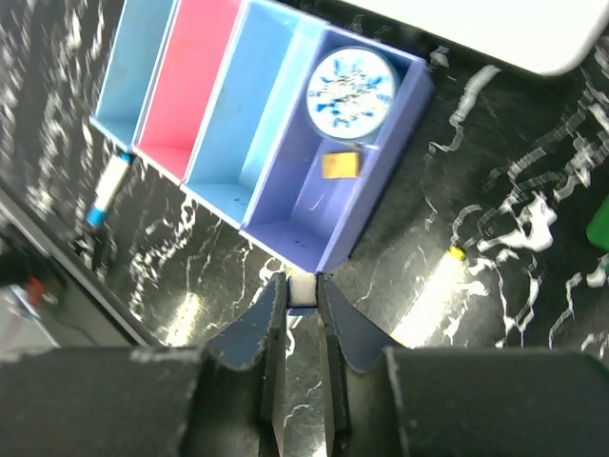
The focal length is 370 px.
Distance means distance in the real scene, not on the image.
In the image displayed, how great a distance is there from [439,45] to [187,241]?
0.329 meters

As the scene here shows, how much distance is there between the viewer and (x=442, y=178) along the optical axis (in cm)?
29.9

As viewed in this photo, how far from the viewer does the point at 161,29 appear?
0.391 metres

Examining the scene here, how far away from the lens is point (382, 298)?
333 millimetres

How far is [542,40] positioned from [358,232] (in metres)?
0.186

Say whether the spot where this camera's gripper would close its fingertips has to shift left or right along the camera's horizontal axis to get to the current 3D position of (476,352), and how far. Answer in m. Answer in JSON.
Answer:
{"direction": "right", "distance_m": 0.017}

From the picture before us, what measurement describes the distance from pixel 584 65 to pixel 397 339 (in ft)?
0.805

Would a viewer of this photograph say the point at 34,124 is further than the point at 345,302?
Yes

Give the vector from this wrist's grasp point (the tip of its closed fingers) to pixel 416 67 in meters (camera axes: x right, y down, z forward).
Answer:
(0.070, -0.123, 0.083)

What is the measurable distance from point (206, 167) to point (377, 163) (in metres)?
0.165

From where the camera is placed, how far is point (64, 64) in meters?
0.528

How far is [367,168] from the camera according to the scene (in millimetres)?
255

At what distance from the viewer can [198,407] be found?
43 mm

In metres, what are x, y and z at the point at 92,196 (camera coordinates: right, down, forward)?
(-0.306, -0.051, 0.525)

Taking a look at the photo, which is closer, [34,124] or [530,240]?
[530,240]

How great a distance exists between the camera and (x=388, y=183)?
32.0 centimetres

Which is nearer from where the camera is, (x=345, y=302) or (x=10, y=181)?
(x=345, y=302)

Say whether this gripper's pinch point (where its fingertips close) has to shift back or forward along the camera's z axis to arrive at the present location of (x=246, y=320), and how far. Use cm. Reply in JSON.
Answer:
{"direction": "back", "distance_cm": 5.2}

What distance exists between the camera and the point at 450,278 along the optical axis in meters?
0.300

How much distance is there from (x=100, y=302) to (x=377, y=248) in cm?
43.1

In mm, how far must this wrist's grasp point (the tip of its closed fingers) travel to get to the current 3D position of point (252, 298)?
266

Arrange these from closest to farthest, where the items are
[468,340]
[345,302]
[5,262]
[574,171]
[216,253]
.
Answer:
[345,302] < [574,171] < [468,340] < [216,253] < [5,262]

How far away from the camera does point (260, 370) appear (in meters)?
0.066

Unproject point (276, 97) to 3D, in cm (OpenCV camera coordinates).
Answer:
(-3.1, -13.0, 36.0)

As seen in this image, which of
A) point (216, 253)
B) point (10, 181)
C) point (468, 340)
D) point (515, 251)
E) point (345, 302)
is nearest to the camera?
point (345, 302)

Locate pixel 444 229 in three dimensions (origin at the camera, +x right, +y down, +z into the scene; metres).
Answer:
(0.111, -0.002, 0.302)
